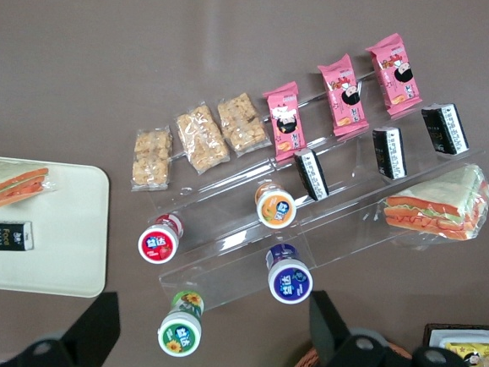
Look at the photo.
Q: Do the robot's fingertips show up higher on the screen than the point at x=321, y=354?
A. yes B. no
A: A
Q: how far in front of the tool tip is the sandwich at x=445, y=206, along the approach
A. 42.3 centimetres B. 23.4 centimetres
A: B
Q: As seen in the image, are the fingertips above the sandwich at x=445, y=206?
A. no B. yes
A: A
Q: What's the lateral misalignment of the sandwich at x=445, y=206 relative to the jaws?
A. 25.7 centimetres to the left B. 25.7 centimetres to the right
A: B
